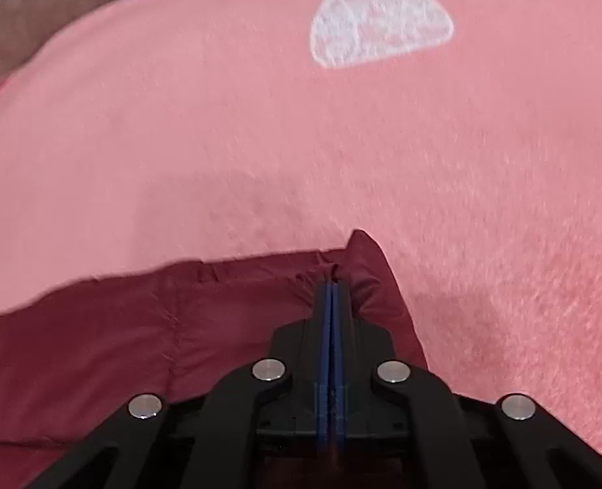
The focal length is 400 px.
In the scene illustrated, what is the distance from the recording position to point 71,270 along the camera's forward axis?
0.24 m

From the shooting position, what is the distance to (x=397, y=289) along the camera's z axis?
15.4cm

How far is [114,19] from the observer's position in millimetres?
379

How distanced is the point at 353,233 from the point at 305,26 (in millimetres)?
198

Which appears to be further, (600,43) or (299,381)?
(600,43)

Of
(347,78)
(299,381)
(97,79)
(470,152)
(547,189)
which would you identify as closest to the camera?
(299,381)

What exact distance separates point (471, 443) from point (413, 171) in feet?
0.51

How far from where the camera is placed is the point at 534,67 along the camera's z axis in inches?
8.00

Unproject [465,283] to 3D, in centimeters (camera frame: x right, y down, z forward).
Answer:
(6.9, 1.8, 15.9)

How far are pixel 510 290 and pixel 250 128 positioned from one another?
0.586 feet

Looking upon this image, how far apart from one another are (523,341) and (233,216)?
0.508 ft

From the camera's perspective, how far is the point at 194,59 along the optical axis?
0.30 meters

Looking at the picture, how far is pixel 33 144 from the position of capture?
12.88 inches

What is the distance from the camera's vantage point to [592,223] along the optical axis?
5.91 inches

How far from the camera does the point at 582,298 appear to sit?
138 mm

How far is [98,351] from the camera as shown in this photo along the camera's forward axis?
17.6 centimetres

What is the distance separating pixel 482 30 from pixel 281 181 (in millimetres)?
180

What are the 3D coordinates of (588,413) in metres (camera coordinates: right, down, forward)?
(0.108, 0.071, 0.116)

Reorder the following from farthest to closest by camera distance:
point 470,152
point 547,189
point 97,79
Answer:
point 97,79, point 470,152, point 547,189

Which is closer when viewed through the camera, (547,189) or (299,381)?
(299,381)

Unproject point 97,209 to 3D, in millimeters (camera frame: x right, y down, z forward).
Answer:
(-144, -20, 257)

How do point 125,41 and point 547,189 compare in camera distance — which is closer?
point 547,189

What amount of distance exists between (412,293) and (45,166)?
1.065 ft
